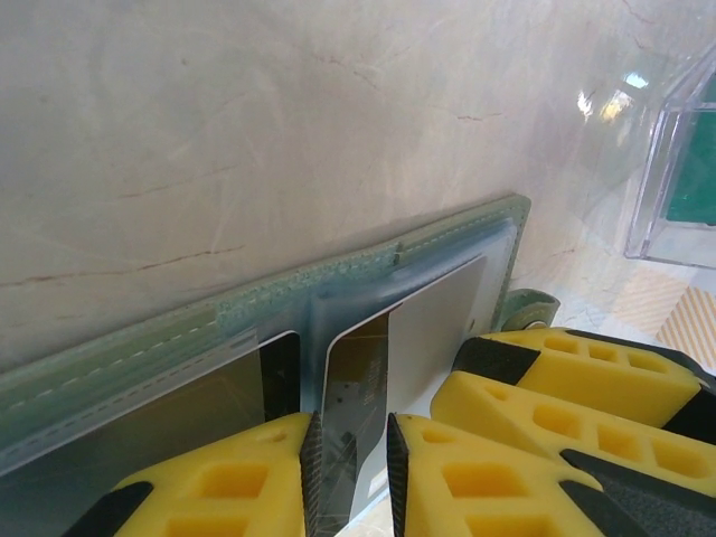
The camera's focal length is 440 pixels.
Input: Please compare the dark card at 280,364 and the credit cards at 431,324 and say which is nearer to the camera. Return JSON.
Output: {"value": "dark card"}
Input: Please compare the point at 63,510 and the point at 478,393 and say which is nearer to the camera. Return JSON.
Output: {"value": "point at 63,510"}
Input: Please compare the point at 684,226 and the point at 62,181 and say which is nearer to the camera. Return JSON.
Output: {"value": "point at 62,181"}
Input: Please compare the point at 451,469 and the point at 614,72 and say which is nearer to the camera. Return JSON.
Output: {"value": "point at 451,469"}
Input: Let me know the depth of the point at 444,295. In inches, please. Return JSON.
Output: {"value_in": 4.7}
